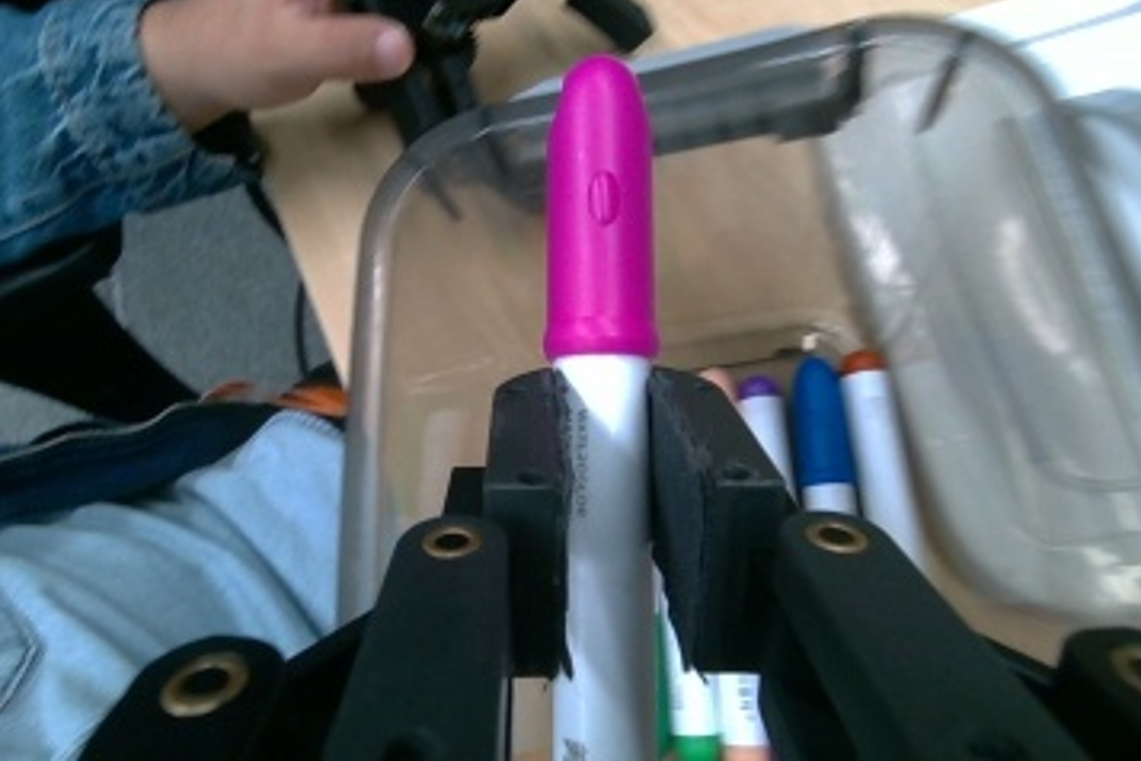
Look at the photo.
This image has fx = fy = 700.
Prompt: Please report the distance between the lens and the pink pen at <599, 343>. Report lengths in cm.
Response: 10

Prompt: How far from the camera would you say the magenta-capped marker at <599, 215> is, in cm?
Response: 10

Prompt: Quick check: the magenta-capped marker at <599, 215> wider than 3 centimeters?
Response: no

